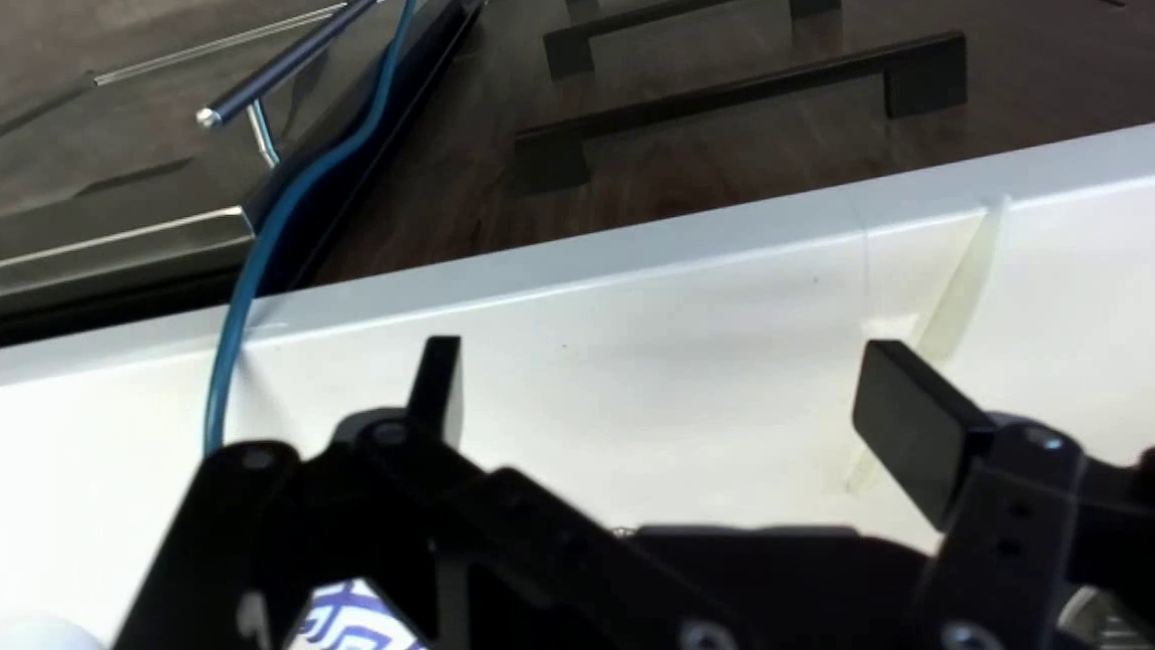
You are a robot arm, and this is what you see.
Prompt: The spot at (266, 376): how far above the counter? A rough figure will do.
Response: Its height is 0 millimetres.

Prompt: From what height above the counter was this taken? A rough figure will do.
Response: It's 249 millimetres up.

